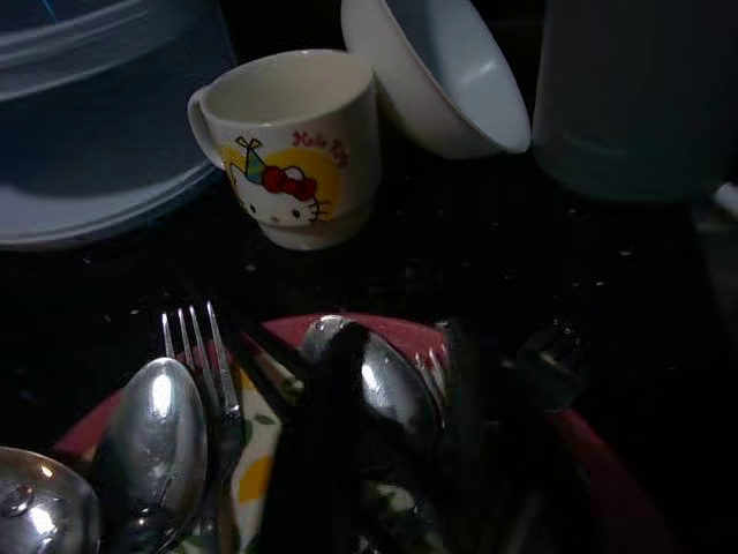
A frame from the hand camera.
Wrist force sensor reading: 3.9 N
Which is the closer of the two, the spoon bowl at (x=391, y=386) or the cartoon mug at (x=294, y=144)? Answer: The nearer one is the spoon bowl.
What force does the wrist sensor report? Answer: 3.9 N
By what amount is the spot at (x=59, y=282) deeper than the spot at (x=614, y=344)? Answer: The gap is 62 mm.
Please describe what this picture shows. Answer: The picture shows a dimly lit dark surface with a Hello Kitty mug, a tilted white bowl, parts of other containers, and a red-rimmed plate or tray holding metal spoons and forks.
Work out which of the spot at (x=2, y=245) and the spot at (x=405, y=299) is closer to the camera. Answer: Pretty sure it's the spot at (x=405, y=299).
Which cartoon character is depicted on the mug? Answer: The mug depicts Hello Kitty.
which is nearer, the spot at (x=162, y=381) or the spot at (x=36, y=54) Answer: The spot at (x=162, y=381) is closer to the camera.
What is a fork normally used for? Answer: A fork is normally used for picking up and eating food.
